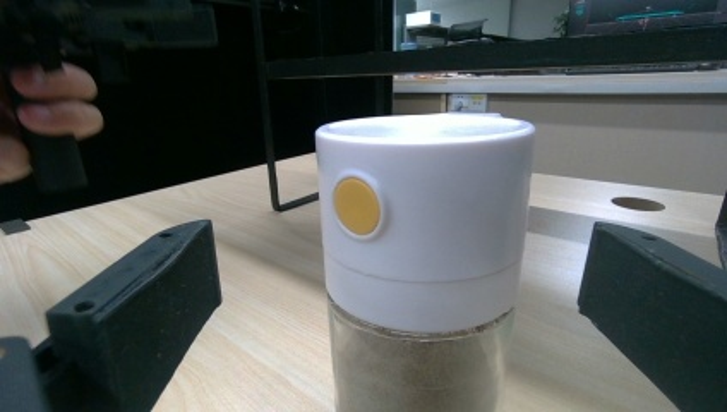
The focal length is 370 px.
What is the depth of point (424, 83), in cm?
179.6
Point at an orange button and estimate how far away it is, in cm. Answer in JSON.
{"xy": [357, 206], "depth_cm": 9.0}
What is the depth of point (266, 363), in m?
0.21
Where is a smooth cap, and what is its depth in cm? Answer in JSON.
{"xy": [424, 220], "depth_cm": 8.4}
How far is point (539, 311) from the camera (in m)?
0.25
